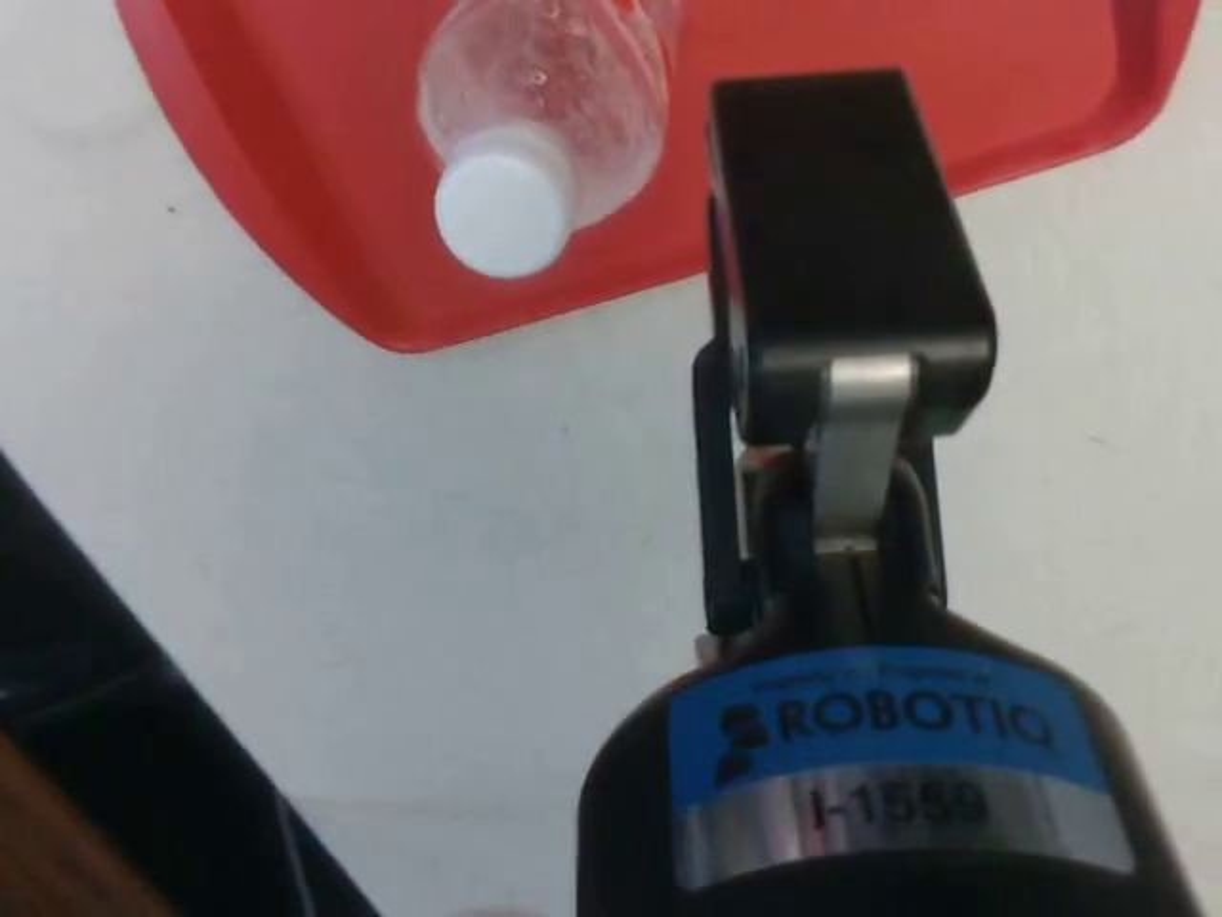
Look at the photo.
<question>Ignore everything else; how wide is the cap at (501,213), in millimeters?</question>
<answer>31 mm.</answer>
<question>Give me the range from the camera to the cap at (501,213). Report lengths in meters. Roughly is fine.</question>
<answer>0.26 m.</answer>
